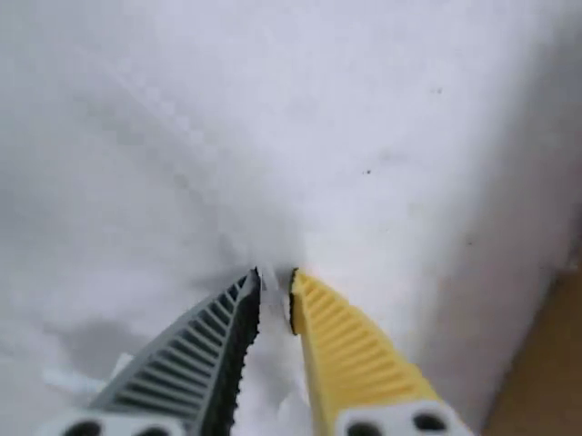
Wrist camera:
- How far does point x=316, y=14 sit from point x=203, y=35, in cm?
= 3.2
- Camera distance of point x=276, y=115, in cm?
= 12.2
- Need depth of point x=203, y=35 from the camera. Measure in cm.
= 11.5
